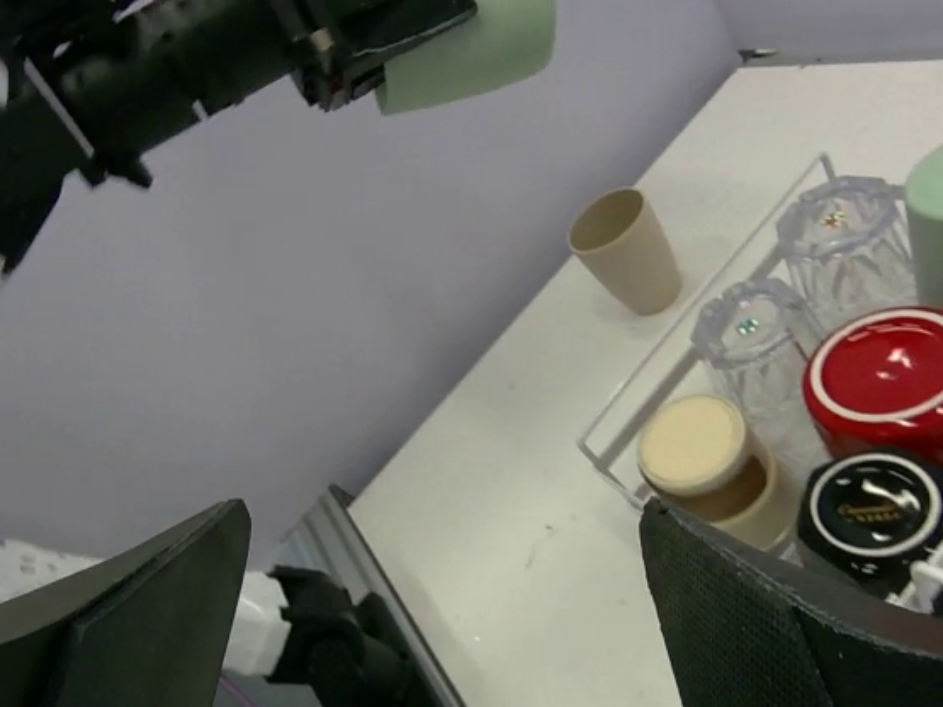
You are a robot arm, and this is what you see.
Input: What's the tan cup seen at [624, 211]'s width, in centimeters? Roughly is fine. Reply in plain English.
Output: To fit around the tan cup seen at [624, 211], the fingers should spread 7 centimeters.
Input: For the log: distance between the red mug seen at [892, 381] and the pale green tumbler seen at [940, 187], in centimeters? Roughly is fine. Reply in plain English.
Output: A straight line from the red mug seen at [892, 381] to the pale green tumbler seen at [940, 187] would be 9 centimeters long.
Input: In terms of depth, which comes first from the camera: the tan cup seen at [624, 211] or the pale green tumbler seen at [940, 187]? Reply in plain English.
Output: Out of the tan cup seen at [624, 211] and the pale green tumbler seen at [940, 187], closest to the camera is the pale green tumbler.
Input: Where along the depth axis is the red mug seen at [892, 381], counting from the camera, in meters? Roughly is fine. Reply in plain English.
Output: In camera coordinates, the red mug seen at [892, 381] has a depth of 0.32 meters.
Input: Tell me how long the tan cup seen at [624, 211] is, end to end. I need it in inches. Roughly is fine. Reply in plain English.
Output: The physical length of the tan cup seen at [624, 211] comes to roughly 5 inches.
